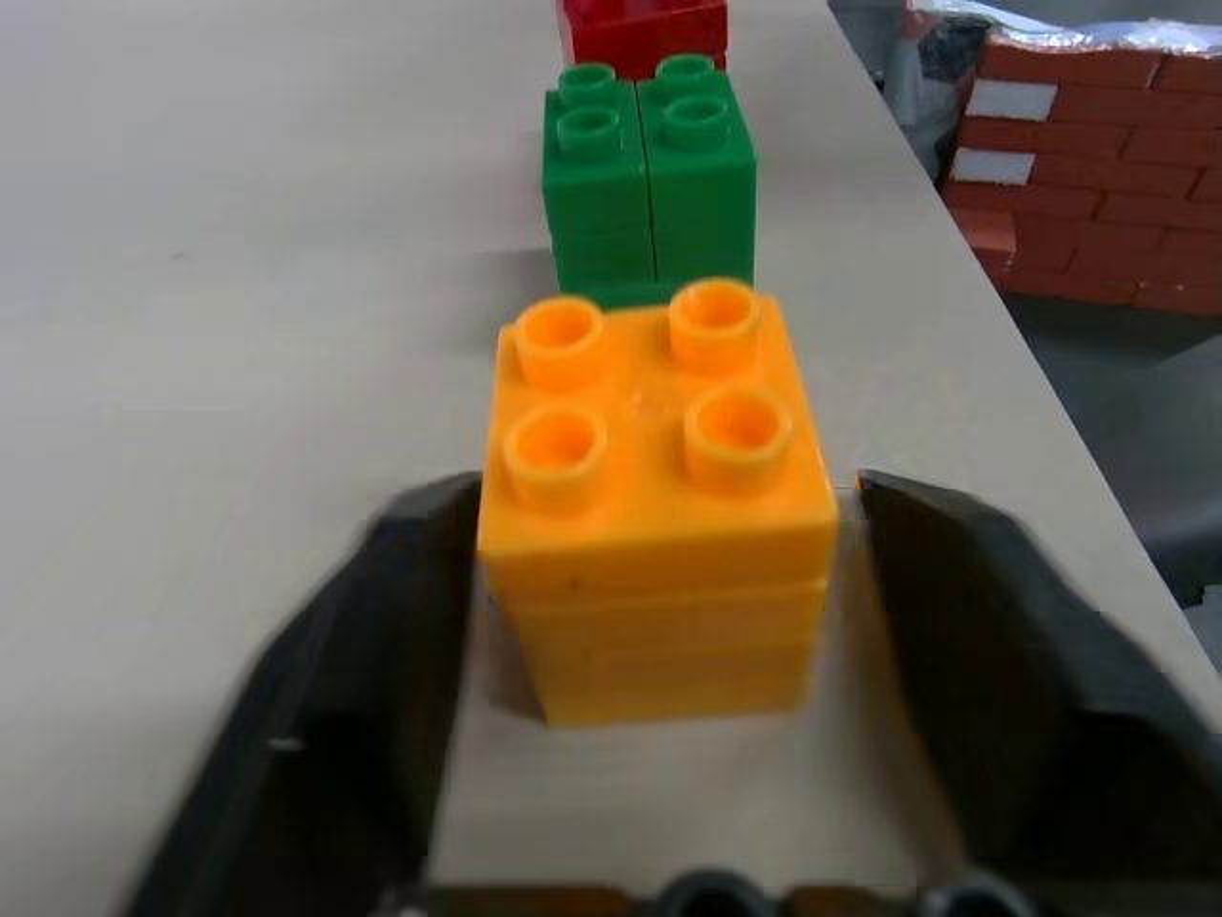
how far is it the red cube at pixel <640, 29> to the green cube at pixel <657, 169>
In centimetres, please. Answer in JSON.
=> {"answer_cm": 5.2}
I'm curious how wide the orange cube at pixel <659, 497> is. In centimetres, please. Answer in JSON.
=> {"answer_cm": 3.2}
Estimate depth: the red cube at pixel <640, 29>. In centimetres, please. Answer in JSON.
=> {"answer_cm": 13.8}
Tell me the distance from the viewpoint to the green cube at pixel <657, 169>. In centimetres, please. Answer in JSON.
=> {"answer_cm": 10.4}
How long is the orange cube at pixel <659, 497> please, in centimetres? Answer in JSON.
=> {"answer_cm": 4.8}
